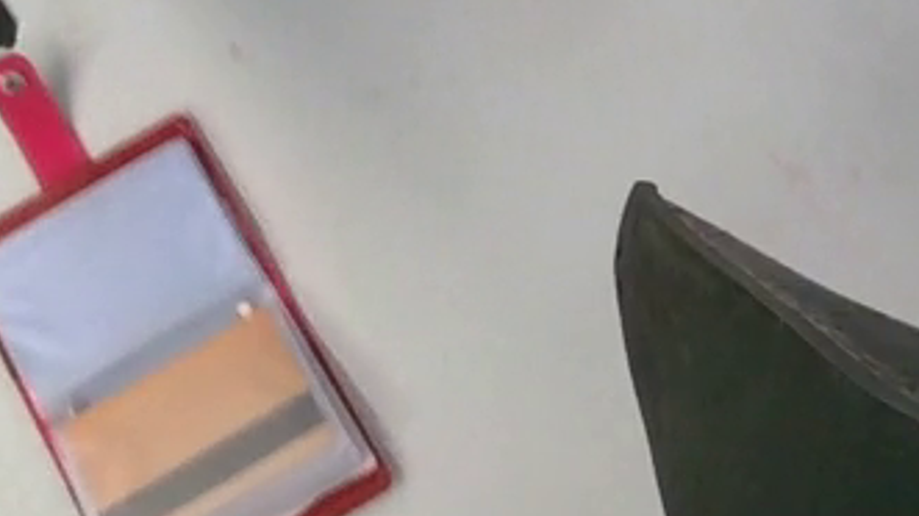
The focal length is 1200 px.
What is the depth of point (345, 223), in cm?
45.0
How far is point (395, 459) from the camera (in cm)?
42.5
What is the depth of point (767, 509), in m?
0.10
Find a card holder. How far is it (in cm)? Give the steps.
Position in the image: (209, 445)
Opposite edges: (16, 378), (261, 242)
Size in the image = √((261 − 16)² + (378 − 242)²) = 280 px
Actual size ≈ 10.3 cm
Depth = focal length × actual size / size in the image = 1200 × 10.3 / 280 = 44.1 cm
